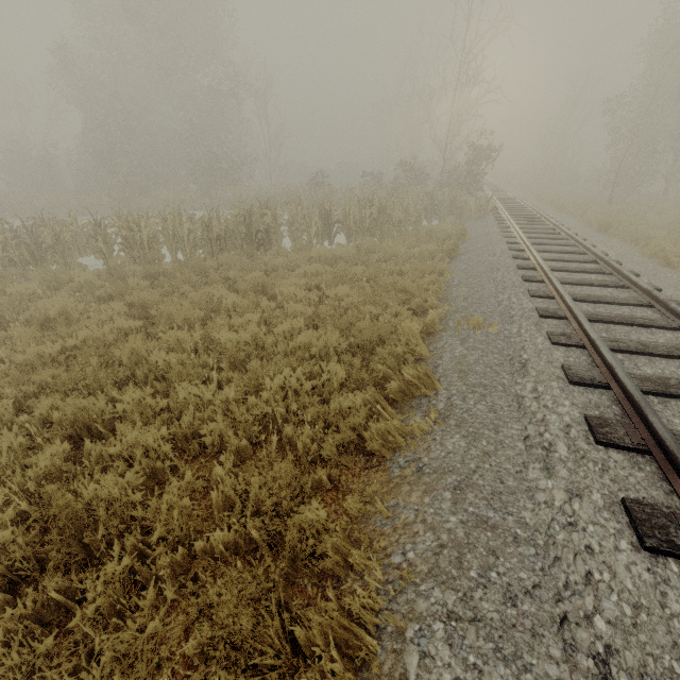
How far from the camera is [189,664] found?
2354 millimetres

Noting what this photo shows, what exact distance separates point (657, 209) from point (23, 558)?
26.4m

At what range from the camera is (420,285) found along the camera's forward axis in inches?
322

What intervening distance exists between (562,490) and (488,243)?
1044 cm

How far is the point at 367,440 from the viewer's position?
12.4 feet

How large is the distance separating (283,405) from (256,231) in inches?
370

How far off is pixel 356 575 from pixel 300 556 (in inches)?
18.5

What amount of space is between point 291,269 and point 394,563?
8796mm

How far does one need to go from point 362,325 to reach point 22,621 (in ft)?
17.5

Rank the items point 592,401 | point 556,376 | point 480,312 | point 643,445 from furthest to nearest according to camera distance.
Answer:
point 480,312, point 556,376, point 592,401, point 643,445

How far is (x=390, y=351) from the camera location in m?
5.47

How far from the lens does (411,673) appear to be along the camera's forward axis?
194cm

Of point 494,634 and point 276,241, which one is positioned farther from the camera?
point 276,241

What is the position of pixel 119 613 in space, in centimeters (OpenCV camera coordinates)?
(-165, 204, 254)

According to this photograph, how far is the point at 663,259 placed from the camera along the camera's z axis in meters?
9.29

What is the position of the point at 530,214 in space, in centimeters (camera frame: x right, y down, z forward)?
(934, -617, 1666)

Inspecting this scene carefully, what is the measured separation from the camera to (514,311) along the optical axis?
6164 millimetres

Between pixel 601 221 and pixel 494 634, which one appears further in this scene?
pixel 601 221

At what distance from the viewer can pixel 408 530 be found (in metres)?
2.76

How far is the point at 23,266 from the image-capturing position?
10.7 metres

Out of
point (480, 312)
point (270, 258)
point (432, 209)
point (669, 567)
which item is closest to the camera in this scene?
point (669, 567)

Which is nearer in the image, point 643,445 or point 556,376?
point 643,445
